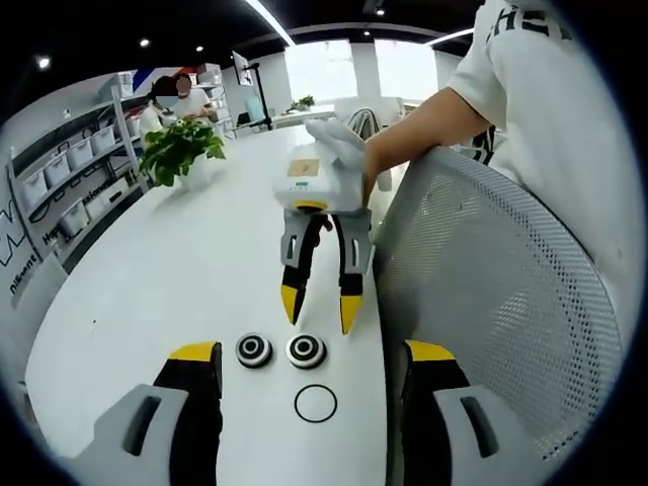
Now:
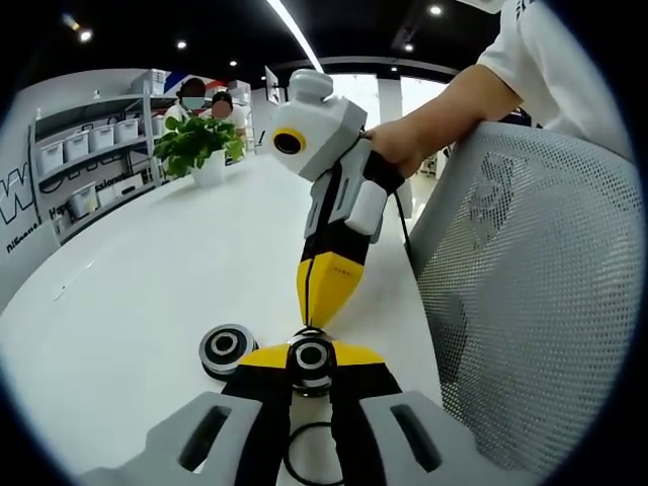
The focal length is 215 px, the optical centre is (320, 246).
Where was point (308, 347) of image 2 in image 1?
[301, 342]
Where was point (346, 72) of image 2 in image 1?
[317, 40]
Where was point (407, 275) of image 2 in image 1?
[368, 277]
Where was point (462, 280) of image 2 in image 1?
[407, 283]
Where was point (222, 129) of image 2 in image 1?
[200, 134]
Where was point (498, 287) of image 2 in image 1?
[430, 293]
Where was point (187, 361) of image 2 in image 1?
[227, 360]
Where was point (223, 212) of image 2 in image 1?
[218, 223]
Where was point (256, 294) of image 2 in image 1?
[262, 304]
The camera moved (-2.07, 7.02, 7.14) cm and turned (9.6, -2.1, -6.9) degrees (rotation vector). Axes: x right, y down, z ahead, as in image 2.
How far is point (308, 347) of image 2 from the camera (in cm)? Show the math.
Same point in image 1: (301, 342)
Lens distortion: too large to triangulate
Estimated depth ≈ 12.4 cm
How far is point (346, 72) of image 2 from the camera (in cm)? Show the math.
Same point in image 1: (317, 40)
Lens distortion: too large to triangulate
Estimated depth ≈ 409.9 cm
